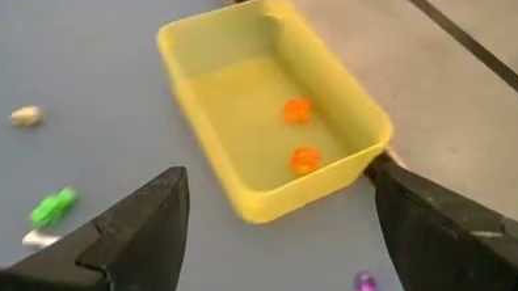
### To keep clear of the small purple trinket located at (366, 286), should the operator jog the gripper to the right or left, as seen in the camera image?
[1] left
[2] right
1

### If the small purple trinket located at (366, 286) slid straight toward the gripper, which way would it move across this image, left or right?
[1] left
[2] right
1

